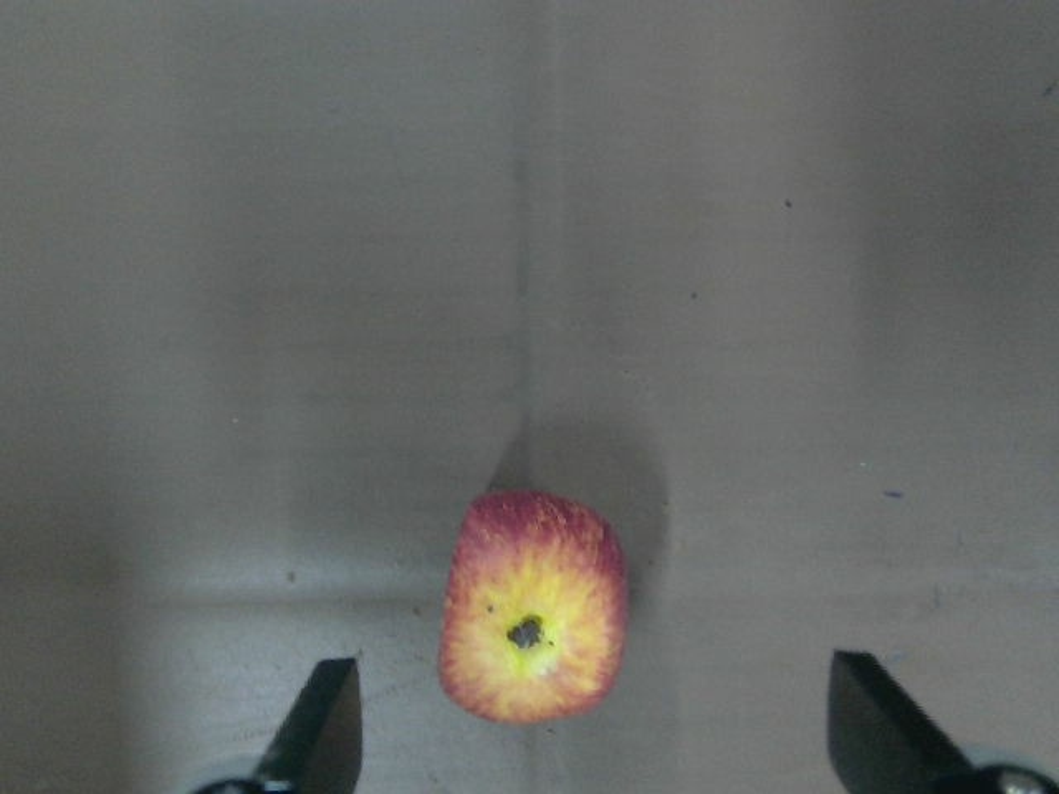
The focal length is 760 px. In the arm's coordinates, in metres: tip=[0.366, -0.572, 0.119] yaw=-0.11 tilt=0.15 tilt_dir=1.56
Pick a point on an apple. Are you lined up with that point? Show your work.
Apple: at (535, 596)
Spot straight below the gripper: (580, 616)
Offset right in the picture ~ -0.013 m
Offset up in the picture ~ 0.006 m
Picture right, in the arm's axes = (cos(yaw), sin(yaw)) = (cos(-0.11), sin(-0.11)) = (0.994, -0.110)
Picture up, in the arm's axes = (-sin(yaw), cos(yaw)) = (0.110, 0.994)
Move = offset right * picture right + offset up * picture up = -0.013 * (0.994, -0.110) + 0.006 * (0.110, 0.994) = (-0.012, 0.007) m
Target = tip + move = (0.366, -0.572) + (-0.012, 0.007) = (0.354, -0.565) m
Length of the move = sqrt((-0.012)**2 + 0.007**2) = 0.014 m
Lined up (within 0.02 m)? 0.014 < 0.02, so yes
